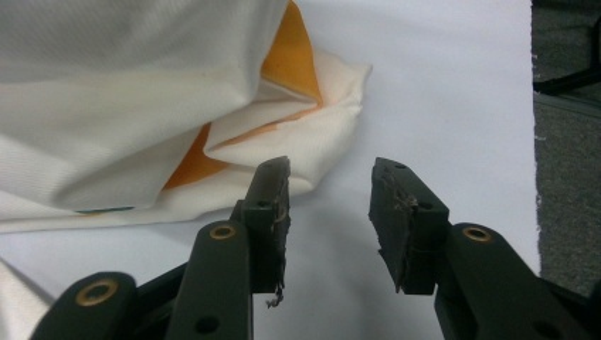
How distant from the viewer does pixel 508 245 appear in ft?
0.22

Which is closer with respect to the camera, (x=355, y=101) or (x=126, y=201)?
(x=126, y=201)

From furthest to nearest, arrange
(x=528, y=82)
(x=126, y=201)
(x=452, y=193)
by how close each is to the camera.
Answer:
1. (x=528, y=82)
2. (x=452, y=193)
3. (x=126, y=201)

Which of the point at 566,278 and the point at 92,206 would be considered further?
the point at 566,278

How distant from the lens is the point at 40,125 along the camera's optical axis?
96 mm

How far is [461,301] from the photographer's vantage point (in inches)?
2.40

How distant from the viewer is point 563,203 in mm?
831

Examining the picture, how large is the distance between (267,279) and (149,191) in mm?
70

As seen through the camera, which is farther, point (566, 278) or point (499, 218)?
point (566, 278)

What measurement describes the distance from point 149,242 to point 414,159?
147 millimetres

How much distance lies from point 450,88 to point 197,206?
17.7 centimetres

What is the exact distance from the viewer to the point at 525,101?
199 millimetres

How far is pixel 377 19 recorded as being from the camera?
0.838 ft

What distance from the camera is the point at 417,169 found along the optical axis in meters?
0.17

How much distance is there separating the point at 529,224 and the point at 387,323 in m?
0.09

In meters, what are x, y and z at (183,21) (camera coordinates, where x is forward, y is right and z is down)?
(0.095, -0.036, -0.046)

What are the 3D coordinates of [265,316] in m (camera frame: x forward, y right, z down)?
(0.132, -0.015, 0.063)

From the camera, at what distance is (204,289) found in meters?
0.06

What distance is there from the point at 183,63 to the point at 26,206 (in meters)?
0.10

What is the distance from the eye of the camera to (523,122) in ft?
0.62

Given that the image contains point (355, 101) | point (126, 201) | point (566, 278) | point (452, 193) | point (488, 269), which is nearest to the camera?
point (488, 269)

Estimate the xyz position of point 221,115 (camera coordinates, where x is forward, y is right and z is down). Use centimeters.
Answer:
(10.9, -2.8, -1.9)

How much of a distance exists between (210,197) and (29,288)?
0.09 meters
